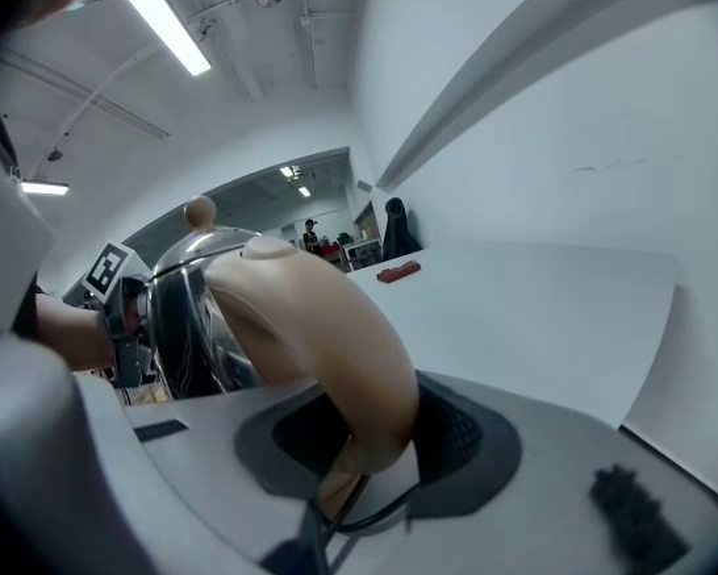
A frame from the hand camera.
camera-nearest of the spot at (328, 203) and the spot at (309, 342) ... The spot at (309, 342)
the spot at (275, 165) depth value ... 2.29 meters
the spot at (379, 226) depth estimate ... 2.85 meters
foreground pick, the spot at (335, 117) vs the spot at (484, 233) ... The spot at (484, 233)
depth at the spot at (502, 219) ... 0.77 meters
